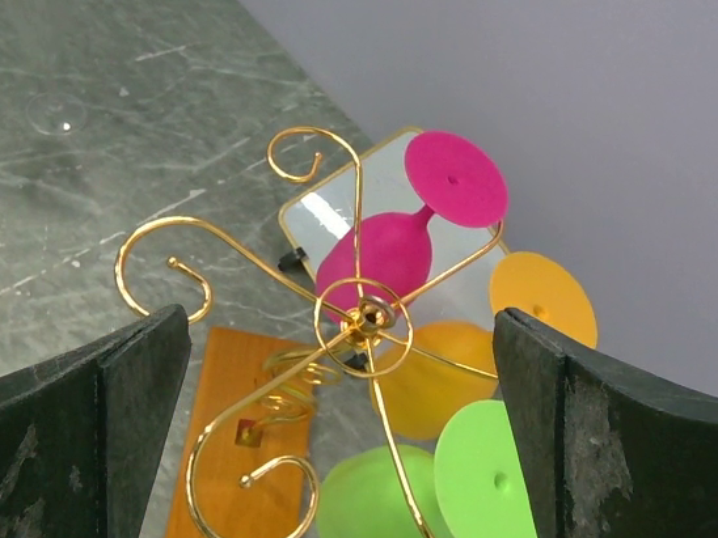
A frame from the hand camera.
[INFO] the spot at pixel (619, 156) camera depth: 54.8 centimetres
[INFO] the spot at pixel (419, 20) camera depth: 62.9 centimetres
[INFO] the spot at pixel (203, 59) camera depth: 75.1 centimetres
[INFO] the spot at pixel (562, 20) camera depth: 51.7 centimetres
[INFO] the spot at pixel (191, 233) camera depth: 61.9 centimetres
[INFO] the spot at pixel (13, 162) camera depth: 57.9 centimetres
